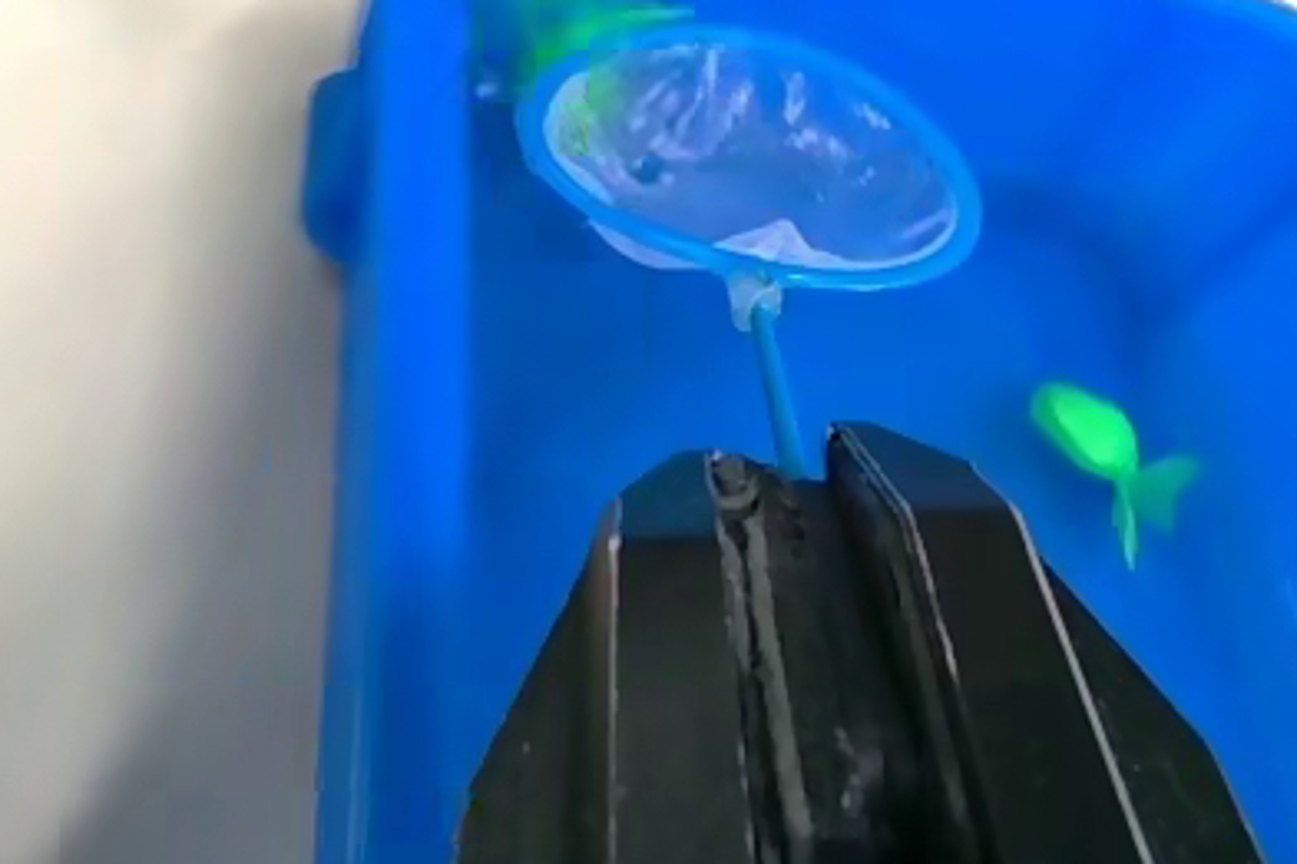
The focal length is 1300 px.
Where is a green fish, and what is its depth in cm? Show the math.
Pixel: (1096, 435)
Endpoints: (1080, 389), (1169, 524)
Apparent size = sqrt((1169 - 1080)^2 + (524 - 389)^2) = 162 px
Actual size ≈ 3.2 cm
Distance = focal length * actual size / apparent size = 1300 * 3.2 / 162 = 25.7 cm
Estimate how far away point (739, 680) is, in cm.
6.3
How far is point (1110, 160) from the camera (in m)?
0.270
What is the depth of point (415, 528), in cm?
14.3
